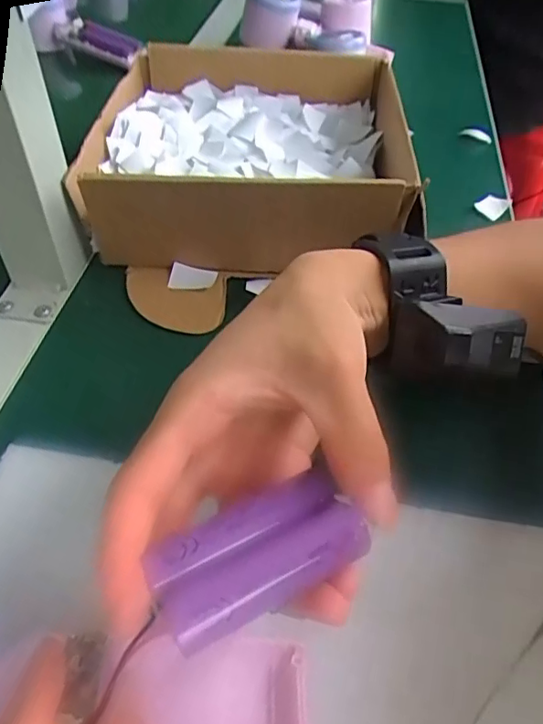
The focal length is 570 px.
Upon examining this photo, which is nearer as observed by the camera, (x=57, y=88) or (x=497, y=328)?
(x=497, y=328)

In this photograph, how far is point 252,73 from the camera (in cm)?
48.3

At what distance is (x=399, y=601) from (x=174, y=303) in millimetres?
218

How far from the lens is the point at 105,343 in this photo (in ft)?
1.121

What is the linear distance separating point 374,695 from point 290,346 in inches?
5.28

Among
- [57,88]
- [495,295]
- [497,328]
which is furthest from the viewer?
[57,88]

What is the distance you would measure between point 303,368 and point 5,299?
0.251 metres

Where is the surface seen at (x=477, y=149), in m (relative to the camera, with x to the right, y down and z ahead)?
(0.185, -0.190, 0.510)

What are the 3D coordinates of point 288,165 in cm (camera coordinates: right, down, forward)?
(1.2, -14.2, 41.1)

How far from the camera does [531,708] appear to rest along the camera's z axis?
0.212 metres

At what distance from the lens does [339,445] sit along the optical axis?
0.186 meters

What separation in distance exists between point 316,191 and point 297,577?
0.738 feet

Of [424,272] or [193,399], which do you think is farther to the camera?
[424,272]

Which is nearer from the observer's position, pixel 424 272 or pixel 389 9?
pixel 424 272

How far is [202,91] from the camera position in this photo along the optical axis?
456 millimetres

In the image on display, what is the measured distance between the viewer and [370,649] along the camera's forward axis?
22.1cm

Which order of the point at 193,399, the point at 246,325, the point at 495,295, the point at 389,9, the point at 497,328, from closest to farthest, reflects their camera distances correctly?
the point at 193,399
the point at 246,325
the point at 497,328
the point at 495,295
the point at 389,9

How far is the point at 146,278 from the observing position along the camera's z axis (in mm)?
376

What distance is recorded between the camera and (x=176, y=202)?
33.9 centimetres

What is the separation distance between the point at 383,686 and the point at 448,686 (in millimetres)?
25

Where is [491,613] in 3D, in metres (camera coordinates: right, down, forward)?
(0.092, 0.105, 0.237)

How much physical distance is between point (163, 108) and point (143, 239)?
12.9cm

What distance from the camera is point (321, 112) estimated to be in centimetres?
47.1
